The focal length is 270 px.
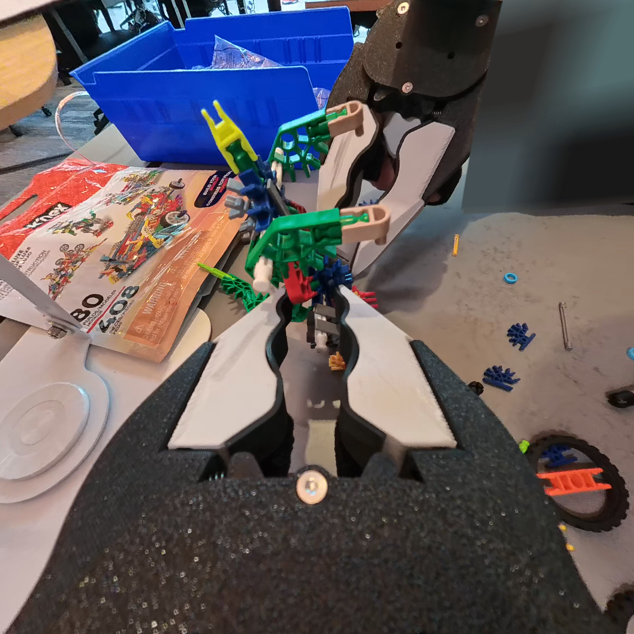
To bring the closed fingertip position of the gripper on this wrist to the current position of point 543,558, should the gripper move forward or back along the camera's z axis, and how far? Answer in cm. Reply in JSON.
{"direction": "back", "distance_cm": 10.6}

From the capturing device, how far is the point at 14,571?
14.7 cm

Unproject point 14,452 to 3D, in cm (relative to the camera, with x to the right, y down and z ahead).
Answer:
(-19.7, 8.8, 17.3)

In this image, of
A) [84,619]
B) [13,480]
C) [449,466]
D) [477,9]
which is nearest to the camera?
[84,619]

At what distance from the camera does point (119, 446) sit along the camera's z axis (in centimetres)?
6.2

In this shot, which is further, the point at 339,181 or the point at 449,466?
the point at 339,181

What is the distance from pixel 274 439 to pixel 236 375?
0.022 meters

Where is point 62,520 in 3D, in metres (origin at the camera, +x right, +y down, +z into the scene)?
(-0.151, 0.121, 0.157)

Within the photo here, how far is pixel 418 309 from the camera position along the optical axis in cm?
21.8

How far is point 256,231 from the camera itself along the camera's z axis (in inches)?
4.30

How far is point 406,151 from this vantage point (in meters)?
0.158

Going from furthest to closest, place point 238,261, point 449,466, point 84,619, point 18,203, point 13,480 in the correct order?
point 18,203 → point 238,261 → point 13,480 → point 449,466 → point 84,619

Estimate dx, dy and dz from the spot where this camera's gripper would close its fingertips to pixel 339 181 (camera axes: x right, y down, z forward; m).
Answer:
(0.014, -0.072, 0.020)

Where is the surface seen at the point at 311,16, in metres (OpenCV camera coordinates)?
(-0.007, -0.406, 0.360)

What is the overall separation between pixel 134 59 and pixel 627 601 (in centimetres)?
66.5

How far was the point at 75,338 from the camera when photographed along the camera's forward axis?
0.223 meters

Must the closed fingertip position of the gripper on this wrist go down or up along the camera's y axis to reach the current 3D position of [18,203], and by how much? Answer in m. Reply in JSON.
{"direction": "up", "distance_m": 0.137}

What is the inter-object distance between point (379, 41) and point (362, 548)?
0.229 meters

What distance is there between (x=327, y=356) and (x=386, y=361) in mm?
119

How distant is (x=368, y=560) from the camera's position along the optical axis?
0.042 metres

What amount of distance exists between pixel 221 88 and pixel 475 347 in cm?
34.7

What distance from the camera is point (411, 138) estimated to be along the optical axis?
15.7 cm

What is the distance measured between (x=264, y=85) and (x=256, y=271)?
27.2 centimetres

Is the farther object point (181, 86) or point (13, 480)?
point (181, 86)

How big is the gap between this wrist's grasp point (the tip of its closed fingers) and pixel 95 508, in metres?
0.121

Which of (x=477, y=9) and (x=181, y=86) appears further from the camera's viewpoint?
(x=181, y=86)

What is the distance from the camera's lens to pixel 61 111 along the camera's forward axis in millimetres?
2535
